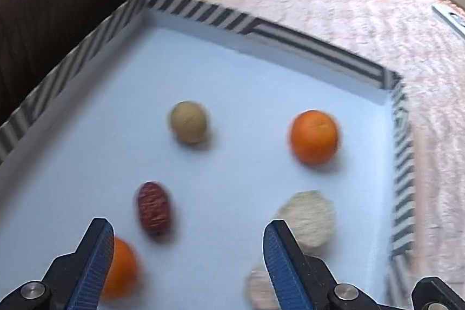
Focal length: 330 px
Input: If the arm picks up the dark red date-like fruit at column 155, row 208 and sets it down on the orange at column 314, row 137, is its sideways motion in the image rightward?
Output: yes
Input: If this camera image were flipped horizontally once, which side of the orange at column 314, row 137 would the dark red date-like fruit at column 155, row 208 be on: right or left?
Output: right
